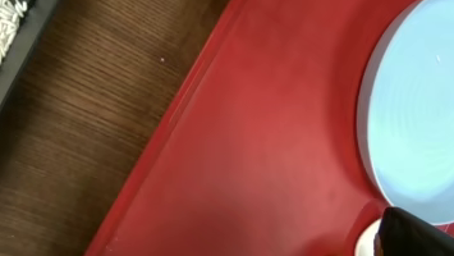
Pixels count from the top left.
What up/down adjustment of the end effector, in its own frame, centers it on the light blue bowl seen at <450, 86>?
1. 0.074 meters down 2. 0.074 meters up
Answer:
1. 0.074 meters down
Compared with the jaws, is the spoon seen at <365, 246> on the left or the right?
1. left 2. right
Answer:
2. right
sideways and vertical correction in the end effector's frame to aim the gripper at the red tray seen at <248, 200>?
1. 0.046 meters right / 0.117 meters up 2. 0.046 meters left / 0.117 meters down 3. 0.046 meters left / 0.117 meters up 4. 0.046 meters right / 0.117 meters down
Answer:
4. 0.046 meters right / 0.117 meters down
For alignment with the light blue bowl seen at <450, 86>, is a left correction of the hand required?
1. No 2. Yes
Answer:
1. No
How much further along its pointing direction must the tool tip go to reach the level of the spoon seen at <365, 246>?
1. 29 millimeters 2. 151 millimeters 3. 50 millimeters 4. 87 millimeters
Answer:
2. 151 millimeters
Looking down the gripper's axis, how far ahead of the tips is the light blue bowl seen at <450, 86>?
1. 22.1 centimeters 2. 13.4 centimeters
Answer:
1. 22.1 centimeters
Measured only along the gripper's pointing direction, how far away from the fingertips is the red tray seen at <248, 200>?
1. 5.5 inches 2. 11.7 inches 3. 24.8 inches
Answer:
1. 5.5 inches
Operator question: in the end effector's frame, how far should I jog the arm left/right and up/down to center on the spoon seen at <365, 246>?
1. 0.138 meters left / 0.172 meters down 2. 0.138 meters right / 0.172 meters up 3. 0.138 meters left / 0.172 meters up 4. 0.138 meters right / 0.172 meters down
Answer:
4. 0.138 meters right / 0.172 meters down
